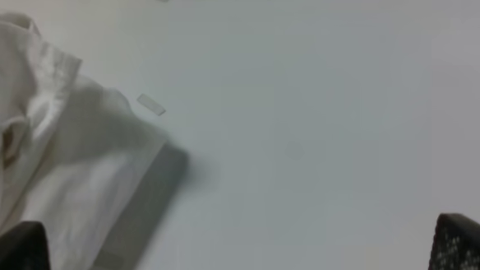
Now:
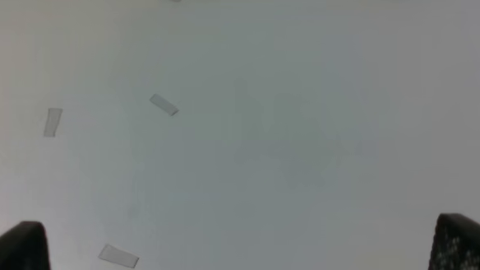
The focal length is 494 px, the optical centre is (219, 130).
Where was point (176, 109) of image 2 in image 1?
[163, 110]
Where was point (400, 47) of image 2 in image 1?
[386, 48]
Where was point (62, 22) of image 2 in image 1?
[49, 21]
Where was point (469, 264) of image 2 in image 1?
on the gripper
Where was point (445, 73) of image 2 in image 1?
[431, 75]
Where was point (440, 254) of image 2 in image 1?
on the gripper
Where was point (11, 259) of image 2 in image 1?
on the gripper
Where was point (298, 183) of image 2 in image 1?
[285, 183]
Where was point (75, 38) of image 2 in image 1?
[61, 37]
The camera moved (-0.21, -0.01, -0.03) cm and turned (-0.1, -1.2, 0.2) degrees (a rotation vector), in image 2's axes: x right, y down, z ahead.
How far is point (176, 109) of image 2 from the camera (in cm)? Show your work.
In image 1: (163, 110)
Lens distortion: small
Without the rotation = (163, 110) rotated by (0.1, 1.2, -0.2) degrees = (173, 109)
Shift in x = 173 - 176 = -3 px, too small to triangulate
Estimated depth ~ 44.4 cm
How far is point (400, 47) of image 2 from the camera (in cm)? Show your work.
In image 1: (386, 48)
Lens distortion: small
Without the rotation = (386, 48) rotated by (0.1, 1.2, -0.2) degrees = (397, 46)
Shift in x = 397 - 400 = -3 px, too small to triangulate
Estimated depth ~ 45.8 cm
